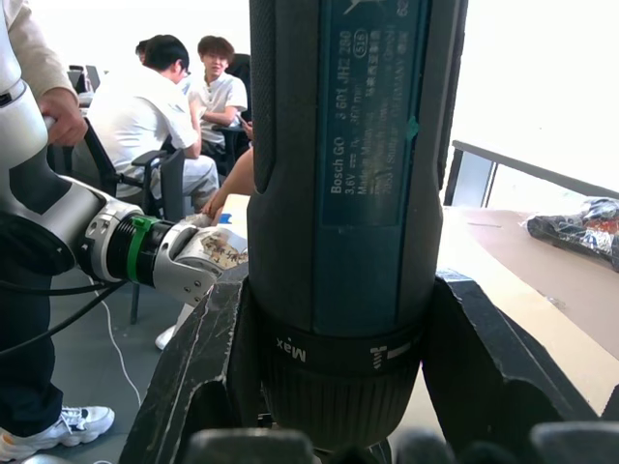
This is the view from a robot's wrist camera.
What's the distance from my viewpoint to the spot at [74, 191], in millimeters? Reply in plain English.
The distance from the camera to the spot at [74, 191] is 286 mm.
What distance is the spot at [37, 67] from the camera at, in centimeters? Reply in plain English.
Relative to the camera, the spot at [37, 67] sits at a depth of 75.9 cm.
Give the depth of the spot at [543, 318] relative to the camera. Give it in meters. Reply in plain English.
The z-distance from the camera to the spot at [543, 318] is 0.399 m.
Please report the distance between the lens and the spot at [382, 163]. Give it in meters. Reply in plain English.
Relative to the camera, the spot at [382, 163] sits at a depth of 0.060 m.
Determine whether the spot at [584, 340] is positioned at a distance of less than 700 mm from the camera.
Yes.
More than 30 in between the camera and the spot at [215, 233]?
No.
